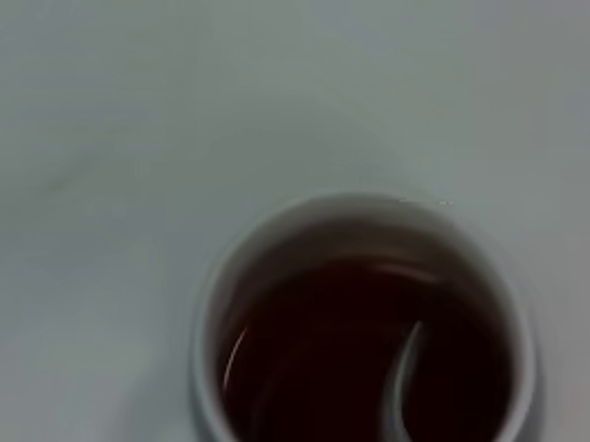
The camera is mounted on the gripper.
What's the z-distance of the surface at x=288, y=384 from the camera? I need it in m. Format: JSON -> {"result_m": 0.385}
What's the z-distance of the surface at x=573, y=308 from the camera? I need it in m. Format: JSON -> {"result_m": 0.410}
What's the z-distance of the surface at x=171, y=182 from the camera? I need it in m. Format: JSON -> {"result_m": 0.430}
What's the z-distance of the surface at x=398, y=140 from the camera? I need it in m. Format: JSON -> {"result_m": 0.430}
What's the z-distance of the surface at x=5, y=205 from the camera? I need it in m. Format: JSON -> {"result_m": 0.431}
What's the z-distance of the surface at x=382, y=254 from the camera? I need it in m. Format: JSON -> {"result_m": 0.377}
